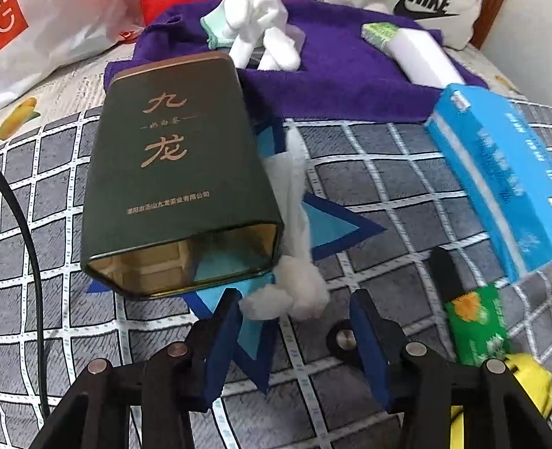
Query: For this image, determine the depth of the purple towel at (346, 81). Roughly is fine.
Result: 176 mm
Query: Which is nearest the camera out of the surface at (129, 14) and the checked bedspread at (73, 318)?
Result: The checked bedspread at (73, 318)
Query: Is the surface at (106, 63) out past 390 mm from the camera? (Y/N)
Result: N
Query: Of the two, the surface at (94, 101) and the surface at (426, 17), which one is farther back?
Result: The surface at (426, 17)
Query: Determine the distance from the checked bedspread at (73, 318) to the surface at (106, 63). Roughly is fine.
Result: 279 mm
